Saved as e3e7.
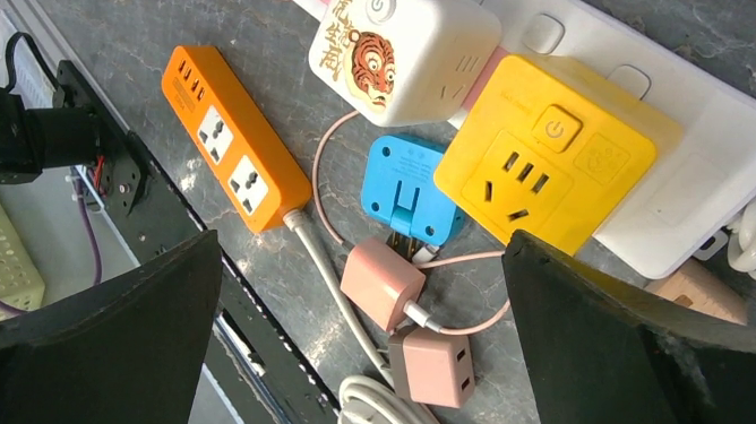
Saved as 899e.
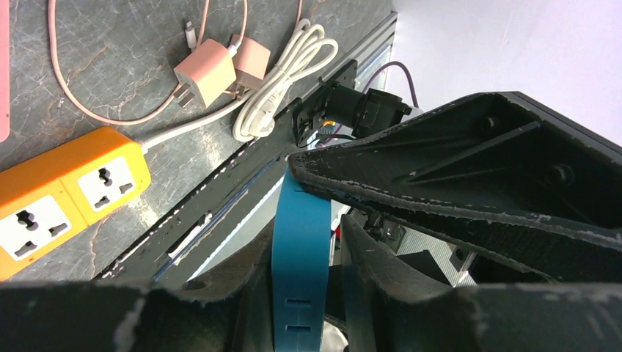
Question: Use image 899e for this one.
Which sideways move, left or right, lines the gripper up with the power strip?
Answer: left

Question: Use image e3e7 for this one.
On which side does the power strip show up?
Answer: right

